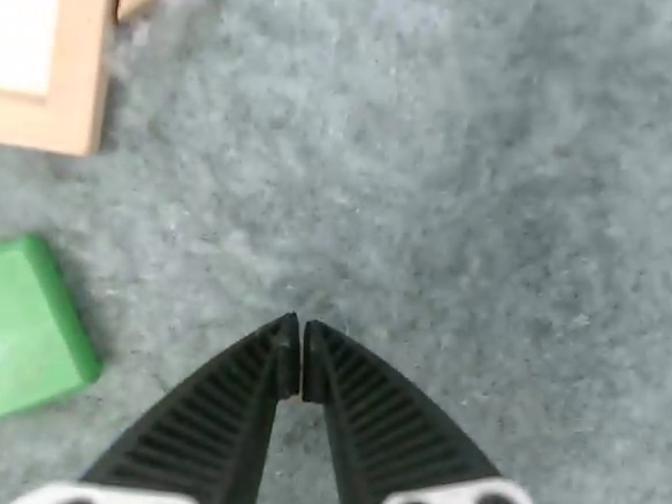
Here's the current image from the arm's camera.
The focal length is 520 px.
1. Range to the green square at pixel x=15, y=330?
11.0 centimeters
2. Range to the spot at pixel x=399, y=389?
10.0 centimeters
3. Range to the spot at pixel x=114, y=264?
12.1 centimeters
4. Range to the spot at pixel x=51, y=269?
11.4 centimeters
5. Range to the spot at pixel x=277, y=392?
11.1 centimeters
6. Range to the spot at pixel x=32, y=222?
11.7 centimeters
